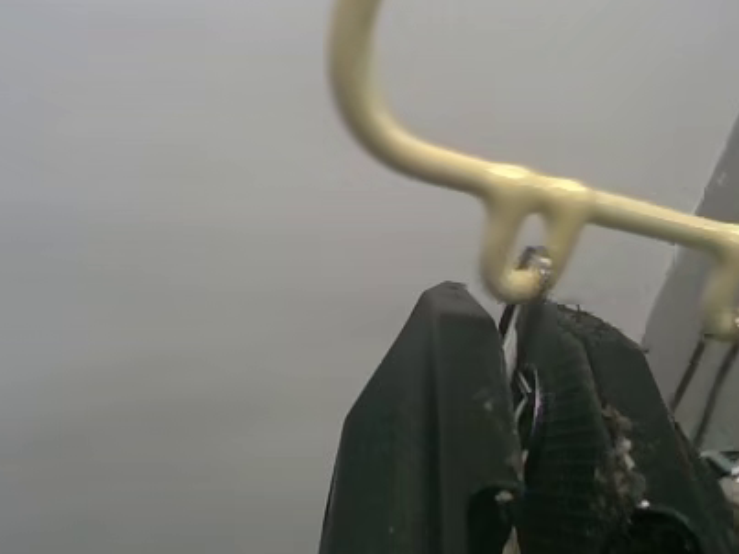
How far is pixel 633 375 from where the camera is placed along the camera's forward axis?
0.07 meters

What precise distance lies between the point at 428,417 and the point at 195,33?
49.5 cm

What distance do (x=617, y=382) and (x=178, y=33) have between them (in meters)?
0.50

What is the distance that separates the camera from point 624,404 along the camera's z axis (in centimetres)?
7.0

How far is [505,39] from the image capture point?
1.874 feet

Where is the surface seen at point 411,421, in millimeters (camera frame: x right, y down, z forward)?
(4, 13, 67)

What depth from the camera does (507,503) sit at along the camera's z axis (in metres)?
0.06

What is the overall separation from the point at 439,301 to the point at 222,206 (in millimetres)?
505

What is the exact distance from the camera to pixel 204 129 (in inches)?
21.35

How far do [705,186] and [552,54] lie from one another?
233 mm

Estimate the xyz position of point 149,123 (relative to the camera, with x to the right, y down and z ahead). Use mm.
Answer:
(-157, -110, 533)

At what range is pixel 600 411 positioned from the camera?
69mm

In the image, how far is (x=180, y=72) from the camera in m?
0.52

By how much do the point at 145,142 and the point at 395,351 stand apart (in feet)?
1.63

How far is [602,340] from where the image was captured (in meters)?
0.08

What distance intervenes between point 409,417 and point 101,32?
1.647 feet

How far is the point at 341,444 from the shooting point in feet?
0.25

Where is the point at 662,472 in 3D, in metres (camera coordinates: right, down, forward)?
(0.027, 0.018, 0.063)

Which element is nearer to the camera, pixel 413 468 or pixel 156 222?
pixel 413 468
